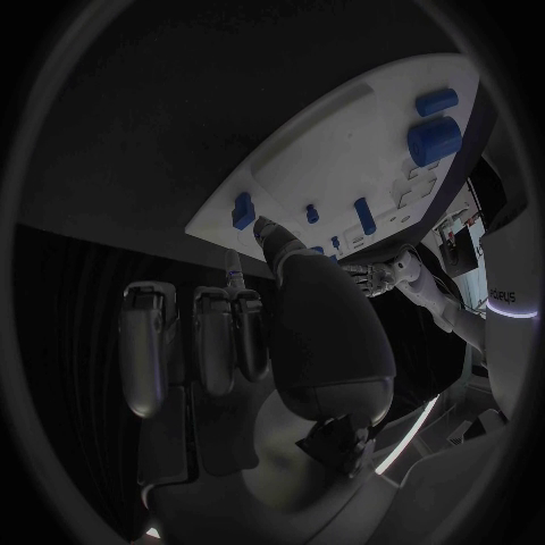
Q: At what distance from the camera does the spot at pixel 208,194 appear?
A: Somewhere near 15 cm.
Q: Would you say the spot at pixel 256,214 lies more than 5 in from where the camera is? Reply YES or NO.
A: YES
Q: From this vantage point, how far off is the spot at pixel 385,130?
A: Approximately 9 cm.
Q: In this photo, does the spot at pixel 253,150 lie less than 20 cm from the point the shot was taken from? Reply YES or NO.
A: YES
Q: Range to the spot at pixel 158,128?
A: Roughly 8 cm.
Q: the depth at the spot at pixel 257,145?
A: Depth: 12 cm.
